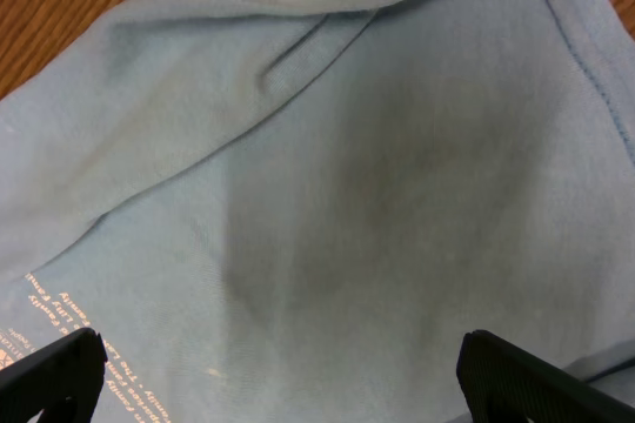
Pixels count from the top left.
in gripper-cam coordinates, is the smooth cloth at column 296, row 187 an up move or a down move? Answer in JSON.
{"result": "up"}
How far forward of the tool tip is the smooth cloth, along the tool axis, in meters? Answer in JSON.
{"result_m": 0.073}
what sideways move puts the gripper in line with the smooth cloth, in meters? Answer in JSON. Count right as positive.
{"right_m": 0.006}
